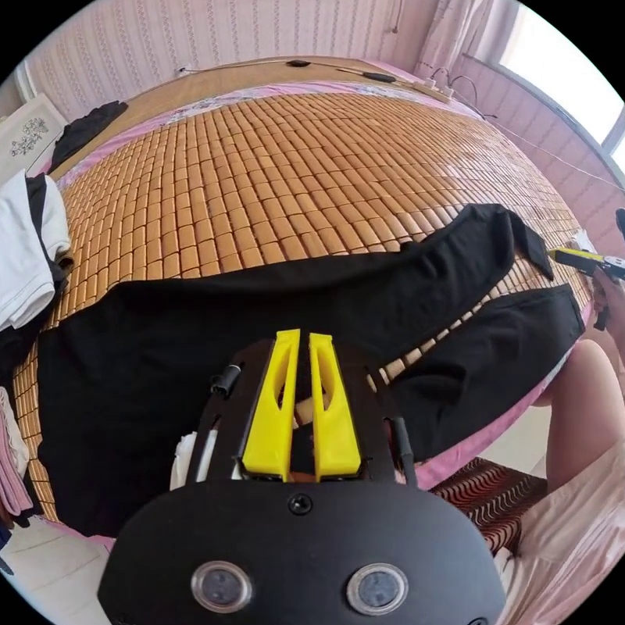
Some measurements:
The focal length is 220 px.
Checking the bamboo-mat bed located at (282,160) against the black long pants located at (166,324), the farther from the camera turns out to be the bamboo-mat bed.
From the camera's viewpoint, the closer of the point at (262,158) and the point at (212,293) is the point at (212,293).
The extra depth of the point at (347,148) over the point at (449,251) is 9.0 centimetres.
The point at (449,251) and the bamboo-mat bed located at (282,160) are 31.2 centimetres apart.
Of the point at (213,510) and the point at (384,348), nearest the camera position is the point at (213,510).
